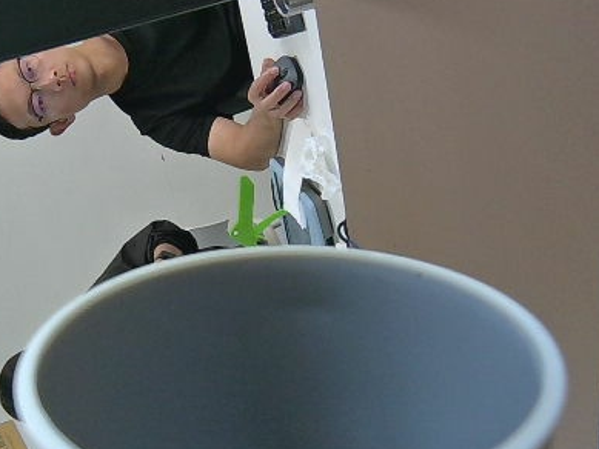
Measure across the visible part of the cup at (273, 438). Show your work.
Real span ≈ 8.2 cm
Endpoints: (25, 438), (552, 438)
Apparent span = 552 - 25 = 527 px
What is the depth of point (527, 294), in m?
0.477
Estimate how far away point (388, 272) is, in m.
0.143
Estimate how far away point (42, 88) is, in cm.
147.7
